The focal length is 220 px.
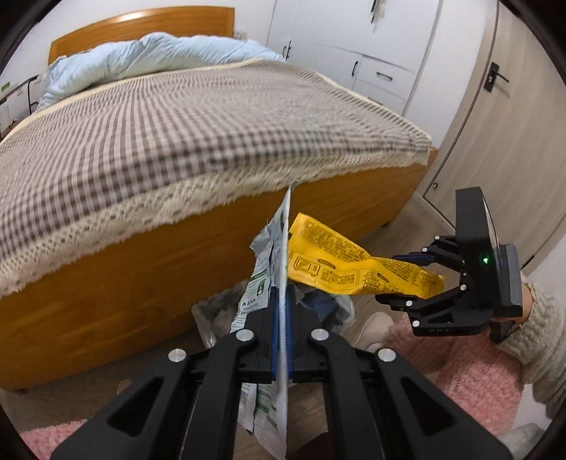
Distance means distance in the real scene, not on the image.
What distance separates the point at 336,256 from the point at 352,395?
0.671 feet

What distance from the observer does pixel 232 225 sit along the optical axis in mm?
267

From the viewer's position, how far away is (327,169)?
0.982 feet

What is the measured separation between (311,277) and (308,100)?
1.400ft

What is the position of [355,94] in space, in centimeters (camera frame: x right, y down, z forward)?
(32.0, -61.9, 74.4)

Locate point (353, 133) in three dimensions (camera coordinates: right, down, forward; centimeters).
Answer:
(12.5, -18.1, 32.7)

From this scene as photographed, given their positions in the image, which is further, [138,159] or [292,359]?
[138,159]

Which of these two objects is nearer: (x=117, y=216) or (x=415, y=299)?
(x=117, y=216)

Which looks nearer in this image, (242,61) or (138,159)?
(138,159)

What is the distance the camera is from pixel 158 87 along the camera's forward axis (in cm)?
39.2

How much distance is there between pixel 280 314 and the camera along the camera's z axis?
0.323 feet

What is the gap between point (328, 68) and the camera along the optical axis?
1278mm

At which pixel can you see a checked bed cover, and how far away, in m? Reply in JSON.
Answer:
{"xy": [177, 134], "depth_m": 0.194}

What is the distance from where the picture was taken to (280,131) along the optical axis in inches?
9.67

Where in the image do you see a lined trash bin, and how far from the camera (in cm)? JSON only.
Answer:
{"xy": [219, 311], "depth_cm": 38.8}

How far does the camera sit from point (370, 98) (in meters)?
1.136

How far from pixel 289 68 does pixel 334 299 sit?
0.976m

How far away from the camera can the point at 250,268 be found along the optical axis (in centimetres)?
38.0

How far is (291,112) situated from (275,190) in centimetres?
15.0

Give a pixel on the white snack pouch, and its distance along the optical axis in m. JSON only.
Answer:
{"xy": [279, 276], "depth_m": 0.120}
